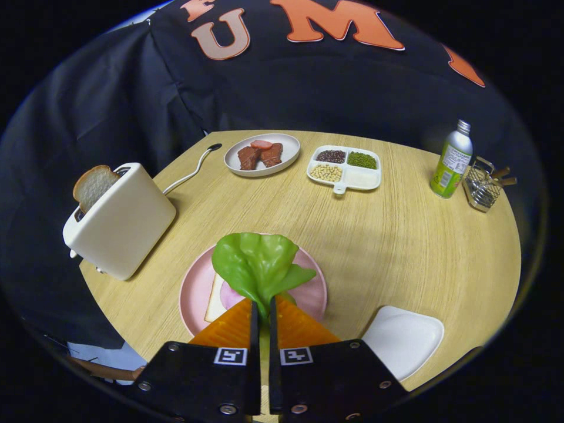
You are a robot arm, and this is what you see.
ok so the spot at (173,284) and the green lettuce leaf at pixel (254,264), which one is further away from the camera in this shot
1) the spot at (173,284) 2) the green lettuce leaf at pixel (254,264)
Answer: 1)
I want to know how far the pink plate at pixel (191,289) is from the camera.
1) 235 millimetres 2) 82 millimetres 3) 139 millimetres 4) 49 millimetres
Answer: 1)
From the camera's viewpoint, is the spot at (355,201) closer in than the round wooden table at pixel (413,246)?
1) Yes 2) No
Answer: 2)
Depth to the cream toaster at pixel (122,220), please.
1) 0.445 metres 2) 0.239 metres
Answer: 2)
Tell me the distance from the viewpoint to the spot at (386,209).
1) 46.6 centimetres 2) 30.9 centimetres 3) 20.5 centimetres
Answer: 2)
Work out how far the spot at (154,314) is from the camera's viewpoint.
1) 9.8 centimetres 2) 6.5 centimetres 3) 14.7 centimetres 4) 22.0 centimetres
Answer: 4)
